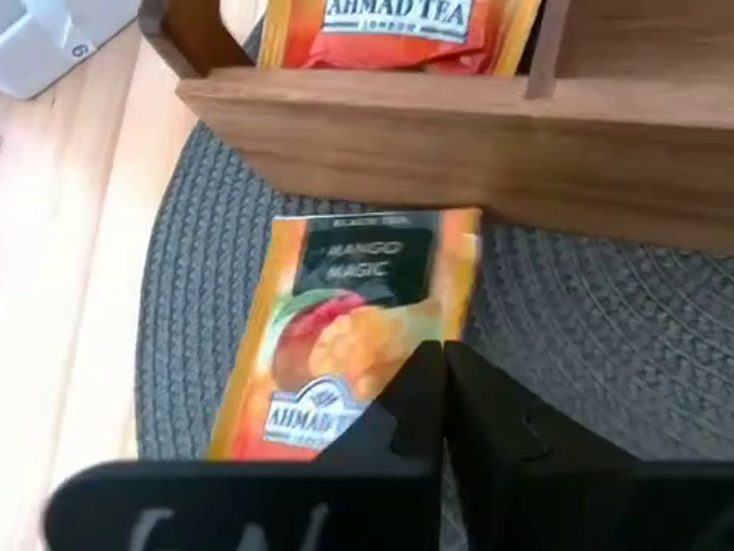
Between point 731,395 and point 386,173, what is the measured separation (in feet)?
0.303

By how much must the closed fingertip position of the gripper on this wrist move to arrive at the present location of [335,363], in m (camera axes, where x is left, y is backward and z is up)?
(0.025, -0.013, -0.001)

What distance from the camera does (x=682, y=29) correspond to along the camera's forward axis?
12.3cm

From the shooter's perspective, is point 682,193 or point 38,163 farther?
point 38,163

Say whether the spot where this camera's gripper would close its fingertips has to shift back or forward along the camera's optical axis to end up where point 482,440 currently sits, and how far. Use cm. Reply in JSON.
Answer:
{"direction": "back", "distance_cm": 3.8}

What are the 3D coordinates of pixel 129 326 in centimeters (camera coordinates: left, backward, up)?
(7.7, -16.5, -1.7)

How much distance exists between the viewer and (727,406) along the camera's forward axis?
0.100 meters

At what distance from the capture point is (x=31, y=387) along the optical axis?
6.69 inches

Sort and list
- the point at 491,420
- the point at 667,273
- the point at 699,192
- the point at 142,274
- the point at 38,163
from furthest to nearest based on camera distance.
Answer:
the point at 38,163 → the point at 142,274 → the point at 667,273 → the point at 699,192 → the point at 491,420

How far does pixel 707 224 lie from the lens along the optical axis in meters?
0.100

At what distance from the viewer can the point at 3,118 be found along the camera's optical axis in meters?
0.227

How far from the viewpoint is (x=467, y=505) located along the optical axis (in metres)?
0.084

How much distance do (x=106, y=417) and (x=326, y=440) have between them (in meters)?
0.082

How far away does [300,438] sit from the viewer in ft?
0.385

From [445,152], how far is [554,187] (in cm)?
2.5

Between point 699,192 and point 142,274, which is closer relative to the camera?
point 699,192

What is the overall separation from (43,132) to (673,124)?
0.233 meters

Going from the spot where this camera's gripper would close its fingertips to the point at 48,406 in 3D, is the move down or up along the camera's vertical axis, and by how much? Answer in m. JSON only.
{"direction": "down", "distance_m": 0.022}

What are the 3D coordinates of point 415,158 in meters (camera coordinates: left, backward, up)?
(-0.011, -0.112, 0.026)

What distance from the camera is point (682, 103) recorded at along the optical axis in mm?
76

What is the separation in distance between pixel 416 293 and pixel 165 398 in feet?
0.269

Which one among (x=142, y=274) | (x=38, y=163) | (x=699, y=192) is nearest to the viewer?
(x=699, y=192)

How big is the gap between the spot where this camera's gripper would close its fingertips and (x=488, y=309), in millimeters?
24

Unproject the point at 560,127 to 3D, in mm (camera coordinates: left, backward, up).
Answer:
(-35, -87, 27)

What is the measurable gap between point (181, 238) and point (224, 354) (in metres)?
0.045

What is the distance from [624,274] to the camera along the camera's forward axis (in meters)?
0.116

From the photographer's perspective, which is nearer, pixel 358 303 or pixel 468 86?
pixel 468 86
